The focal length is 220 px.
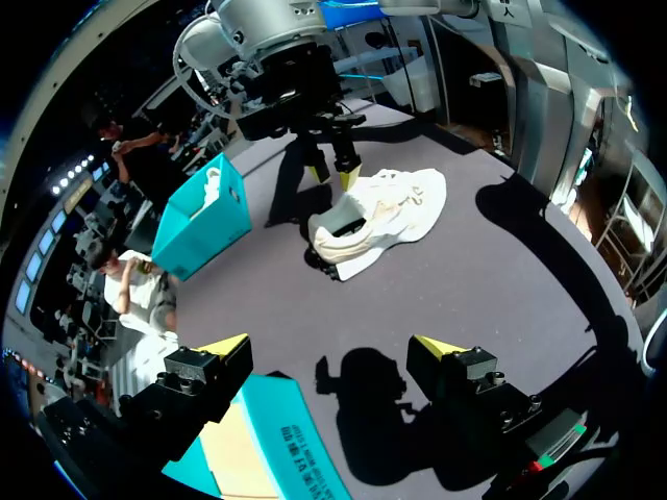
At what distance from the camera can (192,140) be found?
2.767 metres

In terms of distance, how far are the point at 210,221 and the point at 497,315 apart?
64.2 cm

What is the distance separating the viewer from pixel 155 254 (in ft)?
1.583

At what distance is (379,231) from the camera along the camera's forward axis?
0.336 m

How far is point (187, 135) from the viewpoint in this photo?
285.1 centimetres

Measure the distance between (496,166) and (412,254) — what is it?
0.340 meters

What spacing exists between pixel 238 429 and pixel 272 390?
0.083 m

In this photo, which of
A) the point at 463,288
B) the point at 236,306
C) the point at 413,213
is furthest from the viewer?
the point at 236,306

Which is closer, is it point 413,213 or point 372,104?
point 413,213

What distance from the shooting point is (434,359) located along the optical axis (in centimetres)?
8.2

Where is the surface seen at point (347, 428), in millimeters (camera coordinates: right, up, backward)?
(24, -258, -253)

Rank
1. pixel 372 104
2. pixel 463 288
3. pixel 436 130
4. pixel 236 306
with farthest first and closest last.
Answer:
pixel 372 104
pixel 436 130
pixel 236 306
pixel 463 288

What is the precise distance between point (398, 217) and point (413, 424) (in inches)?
12.63

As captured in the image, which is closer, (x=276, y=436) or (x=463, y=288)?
(x=276, y=436)

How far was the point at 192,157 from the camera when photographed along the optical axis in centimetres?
171.3

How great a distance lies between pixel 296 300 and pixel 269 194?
383 mm

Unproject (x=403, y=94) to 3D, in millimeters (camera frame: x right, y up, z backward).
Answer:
(722, 1600, -1680)

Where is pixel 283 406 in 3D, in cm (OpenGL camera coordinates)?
(-6.5, -20.8, -24.6)

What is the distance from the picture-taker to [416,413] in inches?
9.22

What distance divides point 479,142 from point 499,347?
2.024 meters

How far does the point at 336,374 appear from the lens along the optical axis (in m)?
0.309

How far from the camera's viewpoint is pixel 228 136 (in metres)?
2.383

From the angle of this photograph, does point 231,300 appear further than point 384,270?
Yes
